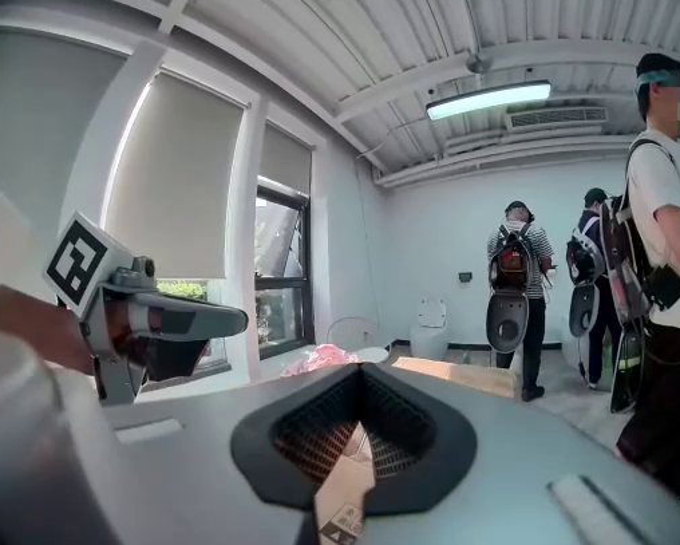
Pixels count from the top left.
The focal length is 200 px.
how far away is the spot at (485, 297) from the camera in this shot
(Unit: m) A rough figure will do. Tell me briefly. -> 2.2 meters or so.
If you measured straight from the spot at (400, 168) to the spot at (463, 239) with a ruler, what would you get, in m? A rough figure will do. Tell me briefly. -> 1.6 meters
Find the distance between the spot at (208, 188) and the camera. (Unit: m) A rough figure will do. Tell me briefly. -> Depth: 1.2 meters.
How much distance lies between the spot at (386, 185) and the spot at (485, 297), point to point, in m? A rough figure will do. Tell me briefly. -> About 2.1 meters, straight-line.
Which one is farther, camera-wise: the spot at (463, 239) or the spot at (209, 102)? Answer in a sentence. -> The farther one is the spot at (463, 239).
